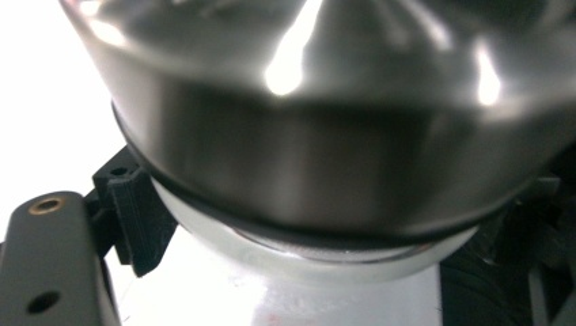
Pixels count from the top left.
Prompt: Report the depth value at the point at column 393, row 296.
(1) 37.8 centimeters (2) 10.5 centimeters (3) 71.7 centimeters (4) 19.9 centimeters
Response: (4)

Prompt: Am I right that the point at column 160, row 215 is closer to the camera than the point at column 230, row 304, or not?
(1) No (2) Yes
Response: (2)

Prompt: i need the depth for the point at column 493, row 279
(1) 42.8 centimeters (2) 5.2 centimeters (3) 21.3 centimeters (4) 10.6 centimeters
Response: (3)

